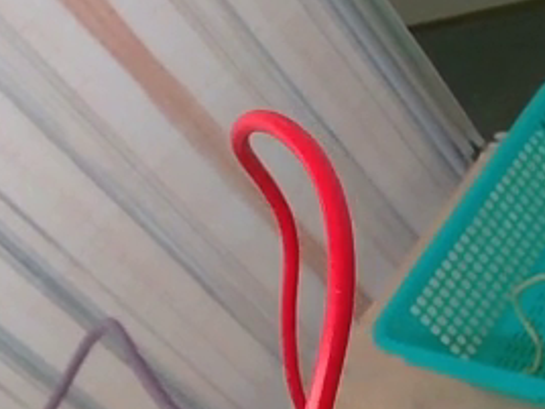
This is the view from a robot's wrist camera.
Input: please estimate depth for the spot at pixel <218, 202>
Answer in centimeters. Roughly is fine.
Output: 88 cm.
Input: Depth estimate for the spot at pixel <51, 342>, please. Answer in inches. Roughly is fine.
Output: 31 in.
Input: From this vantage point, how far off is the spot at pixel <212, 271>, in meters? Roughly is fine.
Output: 0.88 m.
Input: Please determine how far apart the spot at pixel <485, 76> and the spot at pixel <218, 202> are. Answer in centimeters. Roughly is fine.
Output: 221 cm.
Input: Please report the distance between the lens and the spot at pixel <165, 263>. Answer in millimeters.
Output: 854 mm.
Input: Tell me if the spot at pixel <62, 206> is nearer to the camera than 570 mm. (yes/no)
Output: No.
